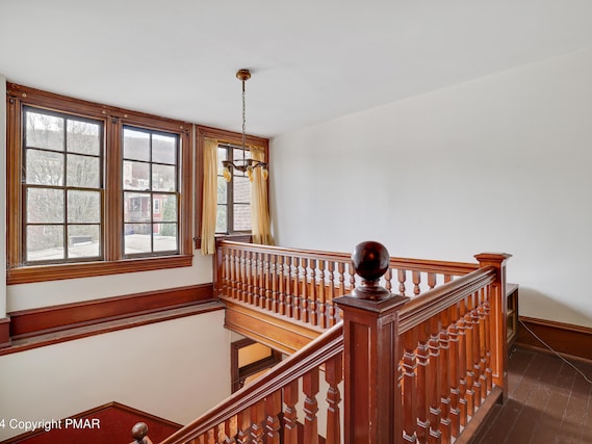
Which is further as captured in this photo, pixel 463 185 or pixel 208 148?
pixel 208 148

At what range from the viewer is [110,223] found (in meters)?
3.98

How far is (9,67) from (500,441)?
4720 millimetres

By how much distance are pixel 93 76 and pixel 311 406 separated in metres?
3.56

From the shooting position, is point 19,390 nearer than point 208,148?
Yes

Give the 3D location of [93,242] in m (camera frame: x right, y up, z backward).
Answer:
(-2.49, -0.26, -3.93)

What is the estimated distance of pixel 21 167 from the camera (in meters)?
3.40

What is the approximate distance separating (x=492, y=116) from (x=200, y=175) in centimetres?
374

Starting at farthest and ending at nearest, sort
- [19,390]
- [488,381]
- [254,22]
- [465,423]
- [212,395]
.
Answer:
[212,395]
[19,390]
[254,22]
[488,381]
[465,423]

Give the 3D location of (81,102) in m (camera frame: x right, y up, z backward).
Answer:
(-2.51, 1.40, -3.75)

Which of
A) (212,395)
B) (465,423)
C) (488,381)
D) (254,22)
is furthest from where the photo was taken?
(212,395)

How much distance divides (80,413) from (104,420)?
0.26 metres

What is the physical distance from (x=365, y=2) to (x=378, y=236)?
263cm

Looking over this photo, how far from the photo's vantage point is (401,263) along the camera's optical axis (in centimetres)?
268

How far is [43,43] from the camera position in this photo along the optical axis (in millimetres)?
2572

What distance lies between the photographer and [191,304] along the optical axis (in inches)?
179

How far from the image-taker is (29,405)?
3.20 meters

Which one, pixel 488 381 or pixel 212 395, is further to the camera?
pixel 212 395

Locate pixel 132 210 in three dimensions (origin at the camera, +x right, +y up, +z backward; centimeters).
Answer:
(-215, 15, -421)

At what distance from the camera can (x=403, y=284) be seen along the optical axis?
261 cm

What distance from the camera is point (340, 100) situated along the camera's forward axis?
12.6 ft

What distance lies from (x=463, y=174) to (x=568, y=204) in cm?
93

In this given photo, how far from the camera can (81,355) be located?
138 inches
